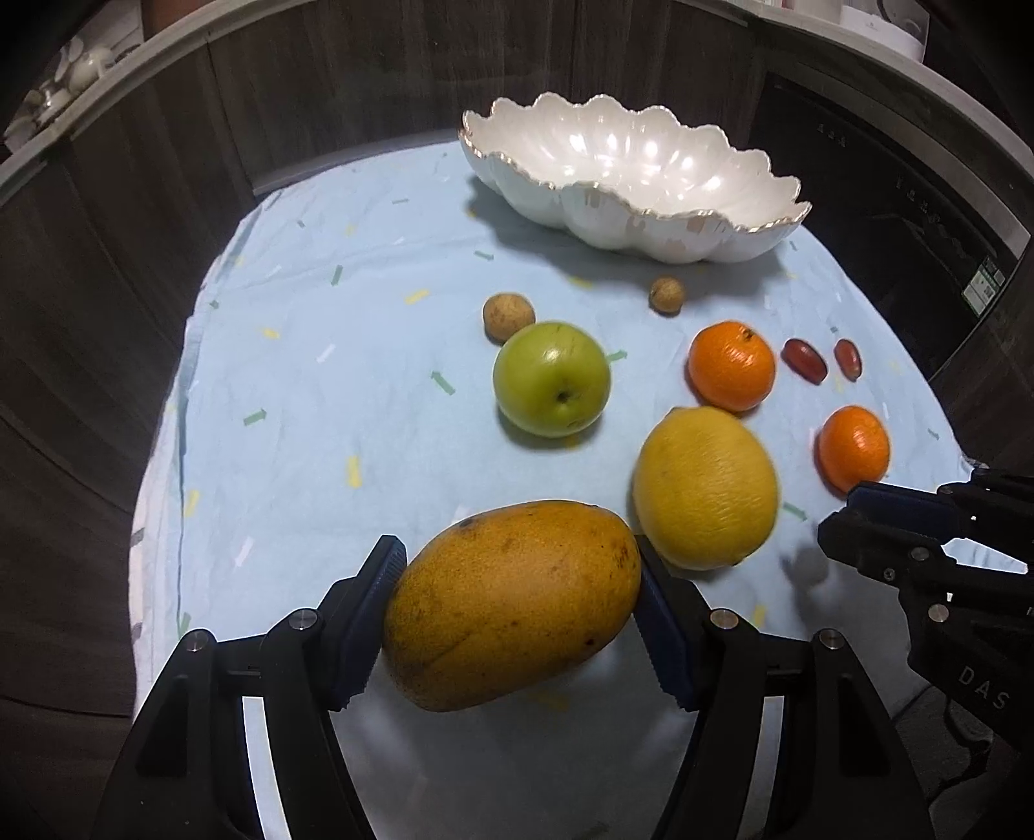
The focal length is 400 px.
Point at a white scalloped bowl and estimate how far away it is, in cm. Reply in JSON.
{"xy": [626, 179], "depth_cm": 31.0}
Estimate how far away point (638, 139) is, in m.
0.312
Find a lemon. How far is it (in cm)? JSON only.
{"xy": [705, 485], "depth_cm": 11.3}
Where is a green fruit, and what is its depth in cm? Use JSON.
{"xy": [550, 375], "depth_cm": 14.4}
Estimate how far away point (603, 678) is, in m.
0.122
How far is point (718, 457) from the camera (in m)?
0.114
